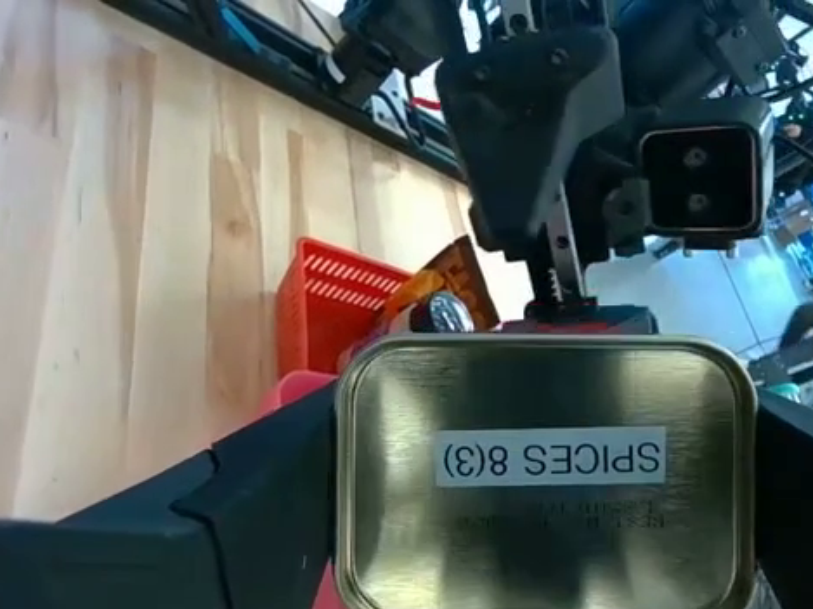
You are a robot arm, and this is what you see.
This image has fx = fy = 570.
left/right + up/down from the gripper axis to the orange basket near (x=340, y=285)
13.6 cm to the left; 8.8 cm down
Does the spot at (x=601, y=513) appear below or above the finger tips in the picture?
Below
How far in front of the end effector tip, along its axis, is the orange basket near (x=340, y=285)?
About 34.2 cm
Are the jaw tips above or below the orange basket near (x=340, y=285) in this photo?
Below
